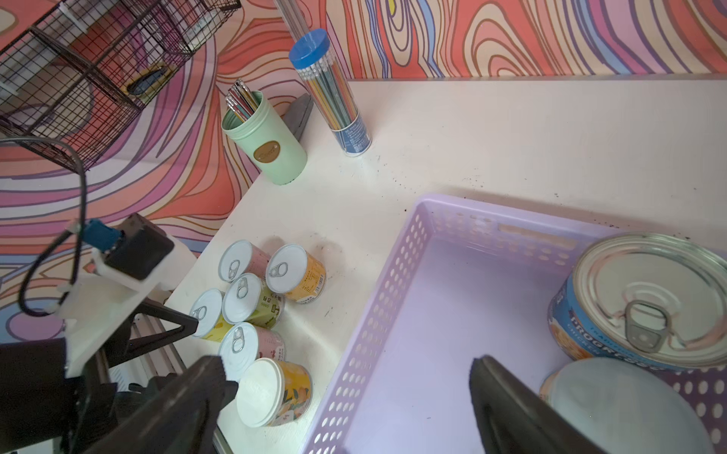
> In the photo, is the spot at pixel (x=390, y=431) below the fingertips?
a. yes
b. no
a.
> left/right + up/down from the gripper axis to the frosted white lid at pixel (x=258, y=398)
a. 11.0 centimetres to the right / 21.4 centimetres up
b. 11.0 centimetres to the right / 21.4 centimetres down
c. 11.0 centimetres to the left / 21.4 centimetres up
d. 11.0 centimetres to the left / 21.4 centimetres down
d.
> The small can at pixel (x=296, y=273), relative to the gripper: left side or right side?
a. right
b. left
b.
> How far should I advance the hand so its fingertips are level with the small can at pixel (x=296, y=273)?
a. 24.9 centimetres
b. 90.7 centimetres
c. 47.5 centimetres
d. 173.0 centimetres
a.
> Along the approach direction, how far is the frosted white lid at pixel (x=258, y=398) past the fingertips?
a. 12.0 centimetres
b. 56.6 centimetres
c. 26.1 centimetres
a.
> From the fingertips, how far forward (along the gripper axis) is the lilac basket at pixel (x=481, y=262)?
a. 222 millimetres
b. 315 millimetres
a.
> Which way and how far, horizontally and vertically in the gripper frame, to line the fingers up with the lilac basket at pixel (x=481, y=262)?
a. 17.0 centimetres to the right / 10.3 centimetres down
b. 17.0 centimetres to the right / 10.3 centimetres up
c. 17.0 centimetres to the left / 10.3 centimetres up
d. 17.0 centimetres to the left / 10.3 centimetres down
a.
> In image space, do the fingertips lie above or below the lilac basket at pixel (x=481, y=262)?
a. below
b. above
a.
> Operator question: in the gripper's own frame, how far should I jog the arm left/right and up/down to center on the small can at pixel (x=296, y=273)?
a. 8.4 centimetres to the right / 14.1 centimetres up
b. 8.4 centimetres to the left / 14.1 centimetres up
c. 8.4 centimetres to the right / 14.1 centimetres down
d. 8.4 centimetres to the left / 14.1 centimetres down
d.
